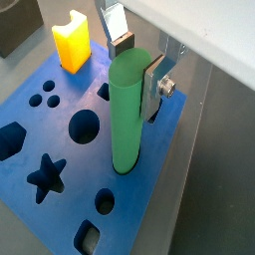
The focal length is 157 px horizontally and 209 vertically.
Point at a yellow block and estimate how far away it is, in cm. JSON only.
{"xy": [71, 42], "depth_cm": 22.6}
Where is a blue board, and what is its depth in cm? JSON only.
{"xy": [59, 214], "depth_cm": 17.1}
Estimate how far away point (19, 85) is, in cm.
30.6
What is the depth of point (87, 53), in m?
0.268
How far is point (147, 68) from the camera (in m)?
0.113
